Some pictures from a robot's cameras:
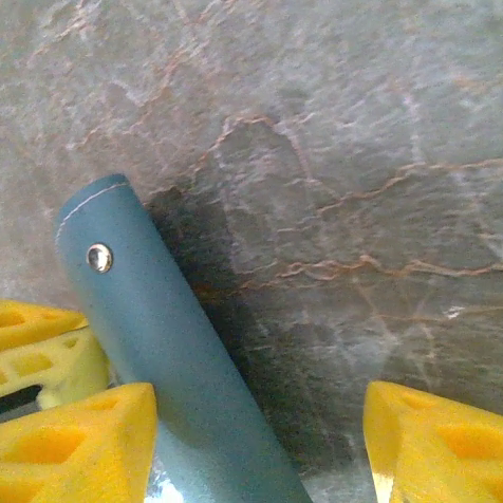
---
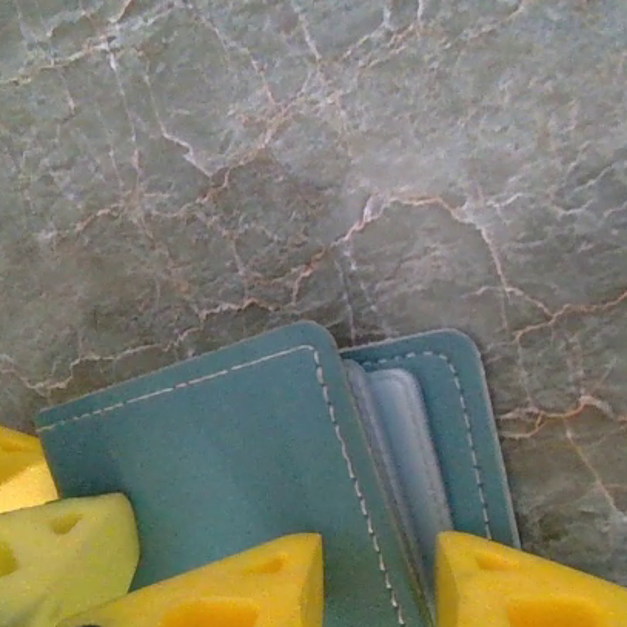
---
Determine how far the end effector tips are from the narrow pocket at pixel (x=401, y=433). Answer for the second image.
2.0 centimeters
